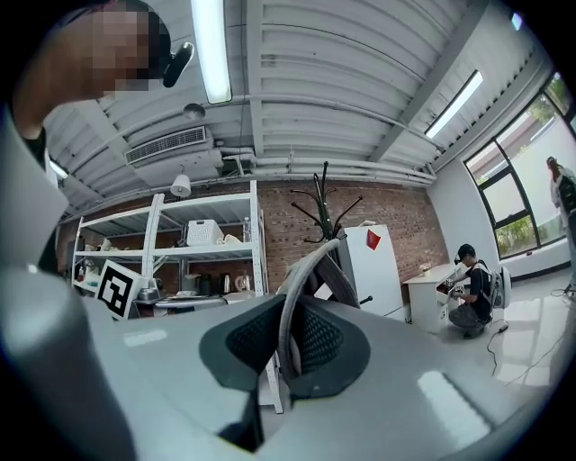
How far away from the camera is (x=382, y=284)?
1.029 metres

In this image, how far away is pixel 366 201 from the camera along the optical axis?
6.656 ft

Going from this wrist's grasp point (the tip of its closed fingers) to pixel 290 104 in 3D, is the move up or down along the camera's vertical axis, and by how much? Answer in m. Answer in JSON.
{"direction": "up", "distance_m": 1.455}

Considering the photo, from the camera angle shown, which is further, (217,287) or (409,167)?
(409,167)

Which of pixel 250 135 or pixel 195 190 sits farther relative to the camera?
pixel 195 190

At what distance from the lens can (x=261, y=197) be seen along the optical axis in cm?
184.6

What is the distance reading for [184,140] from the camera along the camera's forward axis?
1.112m

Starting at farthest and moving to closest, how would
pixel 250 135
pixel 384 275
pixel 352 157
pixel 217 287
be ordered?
pixel 352 157
pixel 250 135
pixel 217 287
pixel 384 275

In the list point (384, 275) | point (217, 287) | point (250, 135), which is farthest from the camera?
point (250, 135)

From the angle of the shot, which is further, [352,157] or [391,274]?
[352,157]

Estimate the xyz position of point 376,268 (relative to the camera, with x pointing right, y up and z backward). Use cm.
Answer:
(77.4, -35.2, -106.8)

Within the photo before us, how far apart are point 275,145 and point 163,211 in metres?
1.613

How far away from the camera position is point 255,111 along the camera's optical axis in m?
1.070

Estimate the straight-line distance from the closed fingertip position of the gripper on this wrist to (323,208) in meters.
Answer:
0.637

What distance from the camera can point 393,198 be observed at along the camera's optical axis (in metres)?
2.138

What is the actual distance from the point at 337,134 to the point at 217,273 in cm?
241.5

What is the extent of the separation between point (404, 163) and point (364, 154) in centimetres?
109.2

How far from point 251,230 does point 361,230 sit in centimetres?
95.8

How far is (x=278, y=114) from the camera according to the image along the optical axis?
51.83 inches

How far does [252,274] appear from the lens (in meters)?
1.491

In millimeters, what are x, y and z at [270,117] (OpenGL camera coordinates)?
(-230, 1326, -1335)

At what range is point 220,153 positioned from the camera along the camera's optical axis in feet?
4.564

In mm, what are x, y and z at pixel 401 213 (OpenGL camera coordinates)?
(2028, 281, -2046)

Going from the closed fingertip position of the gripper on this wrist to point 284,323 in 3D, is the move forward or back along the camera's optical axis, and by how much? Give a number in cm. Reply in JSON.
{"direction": "back", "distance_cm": 2.4}

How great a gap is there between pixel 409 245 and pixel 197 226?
297.8 centimetres

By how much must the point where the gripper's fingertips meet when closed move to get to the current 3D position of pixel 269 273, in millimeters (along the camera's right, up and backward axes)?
(-228, -457, -1417)

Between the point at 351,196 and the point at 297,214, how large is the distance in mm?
954
